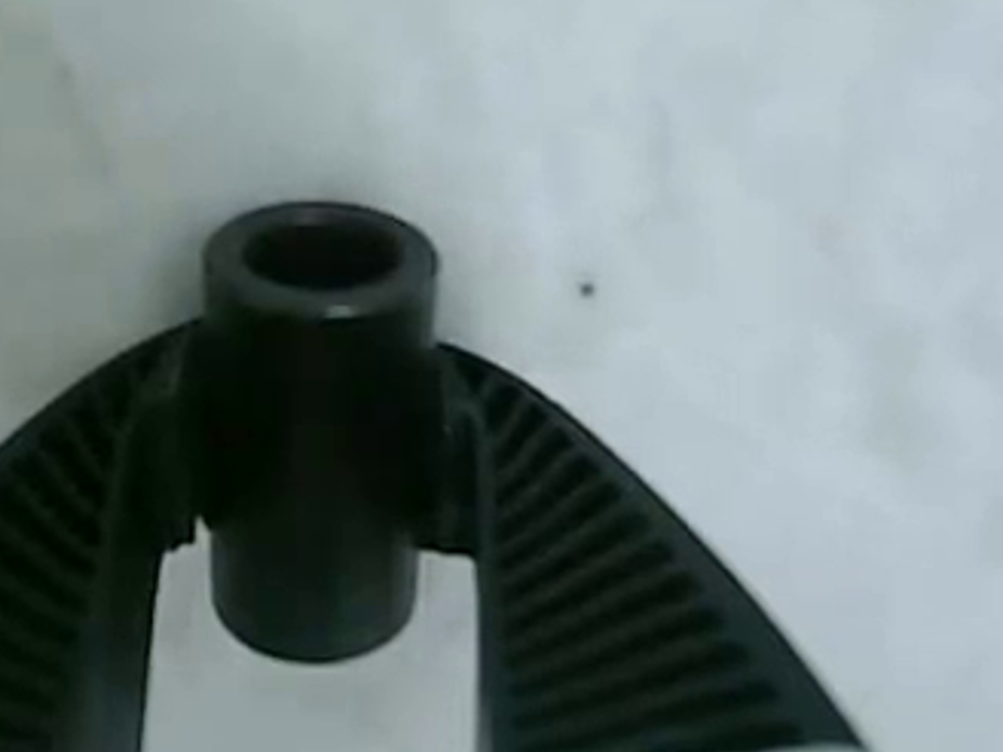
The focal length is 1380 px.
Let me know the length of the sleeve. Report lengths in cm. 4.2
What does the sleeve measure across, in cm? 2.3
